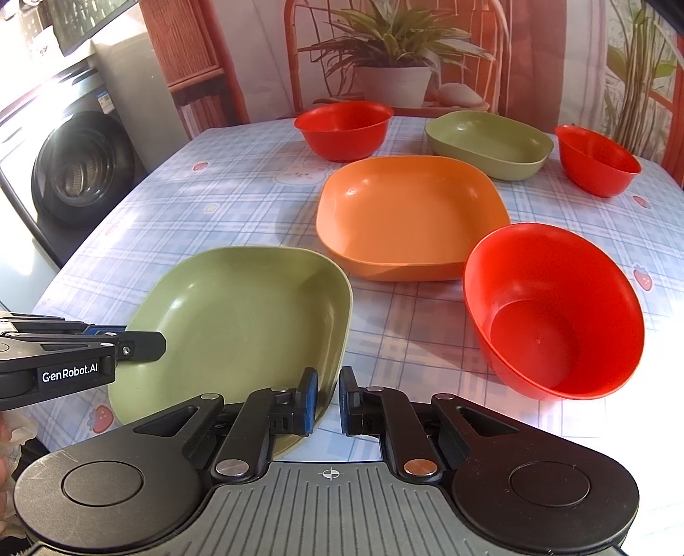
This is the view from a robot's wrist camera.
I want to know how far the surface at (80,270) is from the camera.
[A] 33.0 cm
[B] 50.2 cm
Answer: A
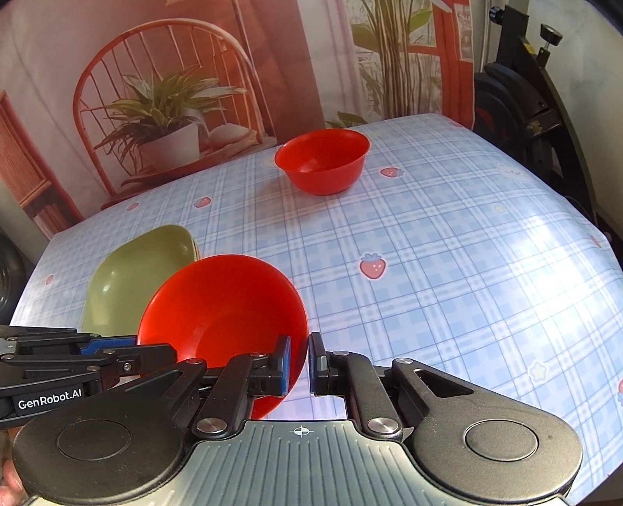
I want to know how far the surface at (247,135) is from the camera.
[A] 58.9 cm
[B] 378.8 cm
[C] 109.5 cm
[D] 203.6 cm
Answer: A
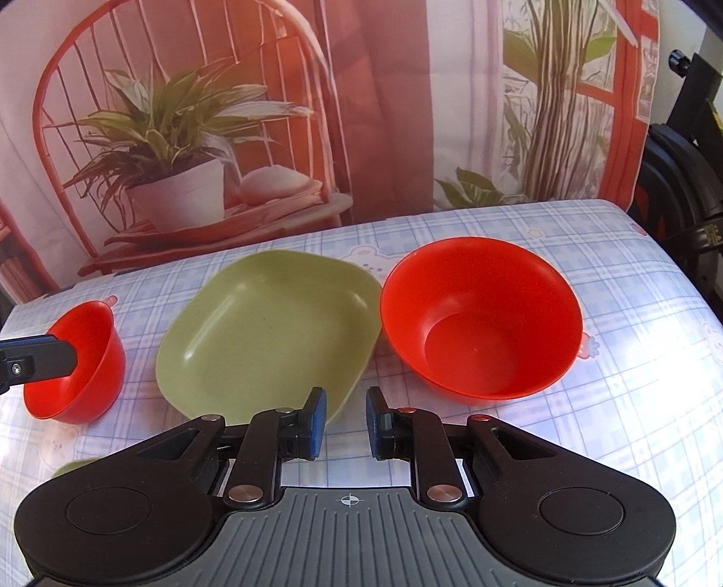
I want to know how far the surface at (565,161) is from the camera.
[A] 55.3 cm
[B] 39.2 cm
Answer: B
